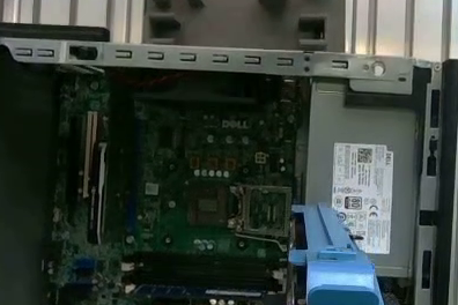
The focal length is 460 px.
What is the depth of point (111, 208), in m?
0.41
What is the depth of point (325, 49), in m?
0.46
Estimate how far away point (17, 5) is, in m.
0.49
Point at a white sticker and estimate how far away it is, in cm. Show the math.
Pixel: (363, 165)
Edges: (332, 197), (391, 199)
Apparent span = sqrt((391 - 332)^2 + (199 - 197)^2) = 59 px
Physical span: about 4.2 cm
Depth = focal length * physical span / apparent span = 460 * 4.2 / 59 = 32.7 cm
